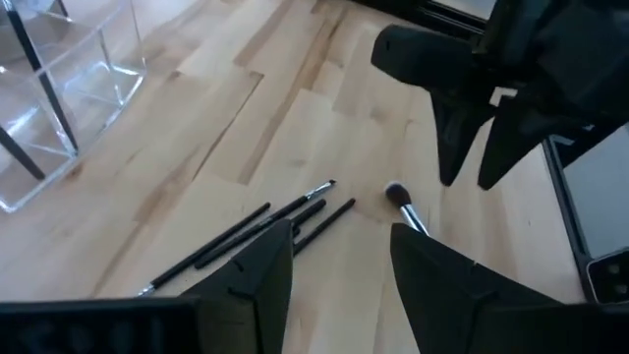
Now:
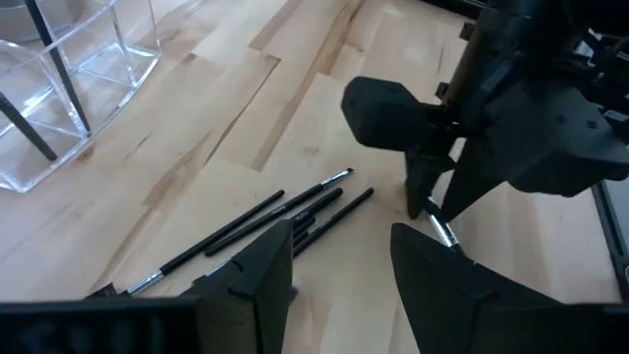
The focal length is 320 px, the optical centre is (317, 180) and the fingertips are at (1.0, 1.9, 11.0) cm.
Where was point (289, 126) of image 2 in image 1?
[274, 140]
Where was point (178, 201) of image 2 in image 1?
[168, 215]
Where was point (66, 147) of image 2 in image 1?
[54, 166]
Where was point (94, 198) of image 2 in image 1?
[84, 215]
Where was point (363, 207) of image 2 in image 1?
[345, 218]
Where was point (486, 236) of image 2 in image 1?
[461, 243]
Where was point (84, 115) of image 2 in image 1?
[71, 134]
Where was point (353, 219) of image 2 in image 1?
[337, 229]
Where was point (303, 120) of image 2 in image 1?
[287, 134]
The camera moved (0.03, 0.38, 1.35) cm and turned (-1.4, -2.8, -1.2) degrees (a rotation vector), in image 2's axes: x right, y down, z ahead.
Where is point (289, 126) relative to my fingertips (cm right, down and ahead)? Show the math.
Same point in image 1: (274, 140)
Lens distortion: small
Without the rotation = (274, 140) rotated by (1.4, 2.8, 1.2) degrees = (291, 132)
Parallax in y = 132 − 126 = 6 px, too small to triangulate
Depth by eye ≈ 30.2 cm
Right of the camera = (x − centre x) × depth ÷ focal length = (289 − 317) × 30.2 ÷ 320 = -2.6 cm
Down from the camera = (y − centre y) × depth ÷ focal length = (126 − 180) × 30.2 ÷ 320 = -5.1 cm
Offset = (right, down, depth) − fingertips = (-2.6, -5.1, 30.2) − (1.0, 1.9, 11.0) = (-3.6, -7.0, 19.2) cm
Would closing now pinch that exact spot? no
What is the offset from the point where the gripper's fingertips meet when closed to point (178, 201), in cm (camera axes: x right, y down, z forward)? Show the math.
Same point in image 1: (168, 215)
Lens distortion: small
Without the rotation = (168, 215) rotated by (1.4, 2.8, 1.2) degrees = (186, 204)
Parallax in x = 186 − 178 = 8 px, too small to triangulate
Depth by eye ≈ 23.7 cm
Right of the camera = (x − centre x) × depth ÷ focal length = (178 − 317) × 23.7 ÷ 320 = -10.3 cm
Down from the camera = (y − centre y) × depth ÷ focal length = (201 − 180) × 23.7 ÷ 320 = 1.6 cm
Offset = (right, down, depth) − fingertips = (-10.3, 1.6, 23.7) − (1.0, 1.9, 11.0) = (-11.3, -0.3, 12.7) cm
Would closing now pinch that exact spot? no
